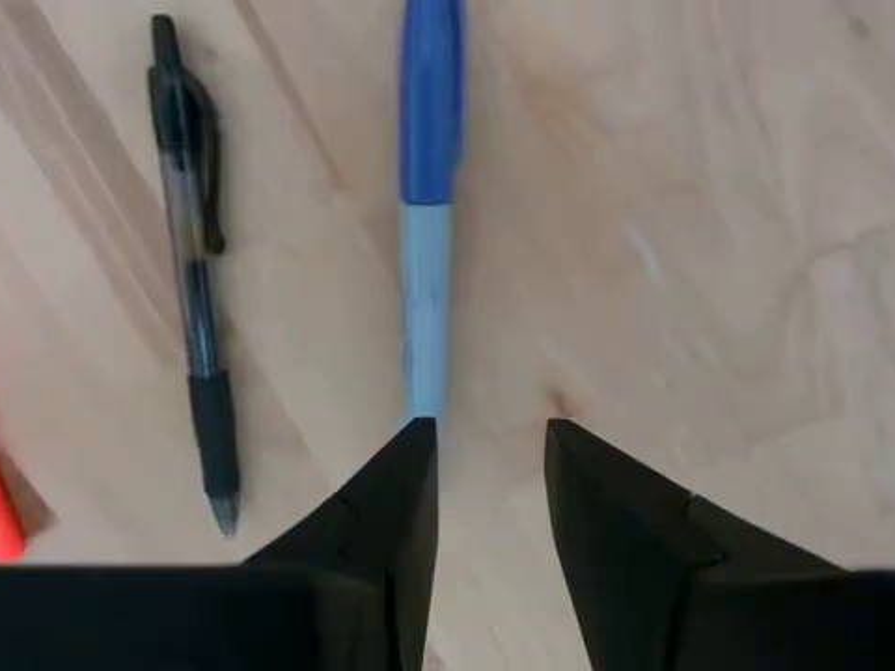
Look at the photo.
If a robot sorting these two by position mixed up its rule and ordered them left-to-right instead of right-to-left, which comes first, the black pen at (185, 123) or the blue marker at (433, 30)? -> the black pen
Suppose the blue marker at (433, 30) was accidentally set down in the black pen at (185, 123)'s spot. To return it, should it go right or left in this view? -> right
